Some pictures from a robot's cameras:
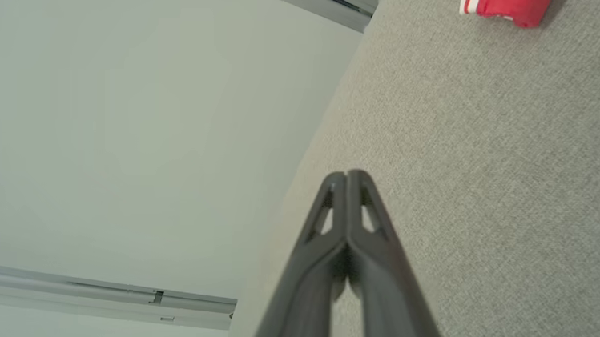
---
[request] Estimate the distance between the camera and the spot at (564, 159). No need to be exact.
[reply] Roughly 17 centimeters
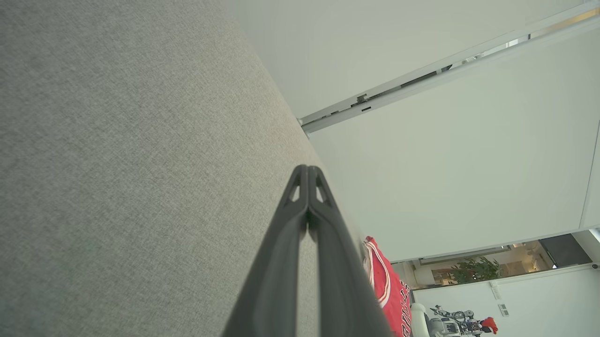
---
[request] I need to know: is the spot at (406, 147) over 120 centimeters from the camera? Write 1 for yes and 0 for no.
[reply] 0
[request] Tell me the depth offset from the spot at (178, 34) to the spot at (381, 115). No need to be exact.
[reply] Roughly 61 centimeters
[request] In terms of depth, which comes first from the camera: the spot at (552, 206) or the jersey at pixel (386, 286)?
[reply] The jersey at pixel (386, 286)
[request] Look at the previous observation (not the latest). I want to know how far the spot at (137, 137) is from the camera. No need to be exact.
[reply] Roughly 94 centimeters
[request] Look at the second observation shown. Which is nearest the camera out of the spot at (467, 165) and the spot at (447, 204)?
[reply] The spot at (467, 165)
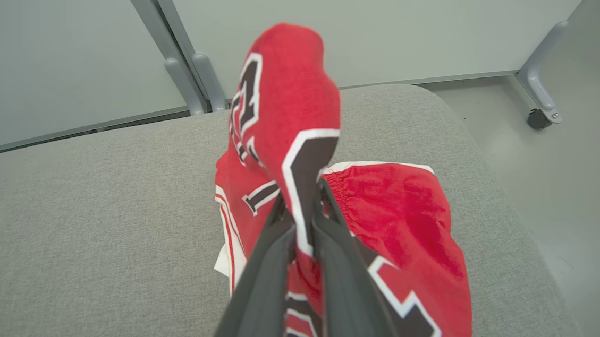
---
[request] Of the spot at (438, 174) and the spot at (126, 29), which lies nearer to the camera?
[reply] The spot at (438, 174)
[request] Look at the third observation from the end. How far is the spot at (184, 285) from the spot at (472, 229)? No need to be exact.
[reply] Roughly 121 centimeters
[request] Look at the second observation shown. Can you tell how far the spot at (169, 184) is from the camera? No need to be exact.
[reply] Roughly 18 centimeters
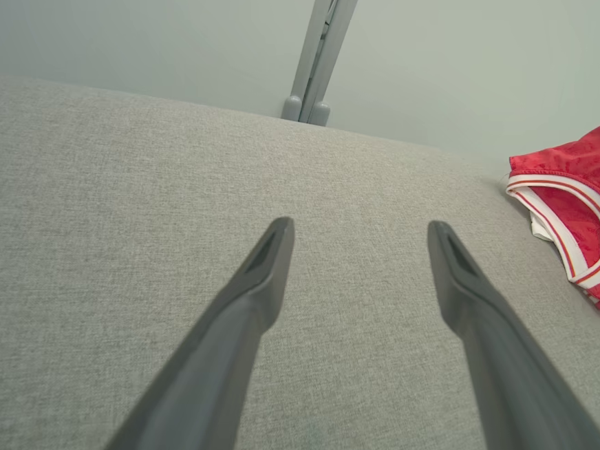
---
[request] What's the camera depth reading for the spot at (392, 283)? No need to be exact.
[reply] Roughly 24 centimeters
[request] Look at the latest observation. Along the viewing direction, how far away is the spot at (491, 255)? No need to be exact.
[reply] Roughly 30 centimeters
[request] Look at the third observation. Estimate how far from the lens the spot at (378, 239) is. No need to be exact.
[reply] Roughly 24 centimeters
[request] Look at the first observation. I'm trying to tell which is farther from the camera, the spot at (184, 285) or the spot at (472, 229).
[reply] The spot at (184, 285)
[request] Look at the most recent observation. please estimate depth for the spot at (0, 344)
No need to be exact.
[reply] Roughly 17 centimeters
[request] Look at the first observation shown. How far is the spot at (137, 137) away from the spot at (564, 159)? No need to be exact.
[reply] Roughly 92 centimeters
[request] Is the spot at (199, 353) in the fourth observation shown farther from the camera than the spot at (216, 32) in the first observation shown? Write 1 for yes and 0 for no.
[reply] 0
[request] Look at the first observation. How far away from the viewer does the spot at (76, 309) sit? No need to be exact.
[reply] Roughly 113 centimeters
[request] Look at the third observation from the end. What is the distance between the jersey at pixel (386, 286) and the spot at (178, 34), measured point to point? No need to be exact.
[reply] Roughly 63 centimeters
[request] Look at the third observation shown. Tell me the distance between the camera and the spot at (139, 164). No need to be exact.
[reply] Roughly 33 centimeters
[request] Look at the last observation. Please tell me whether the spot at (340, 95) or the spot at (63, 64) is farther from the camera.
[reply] The spot at (340, 95)
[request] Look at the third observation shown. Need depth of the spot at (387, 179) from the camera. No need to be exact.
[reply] Roughly 27 centimeters
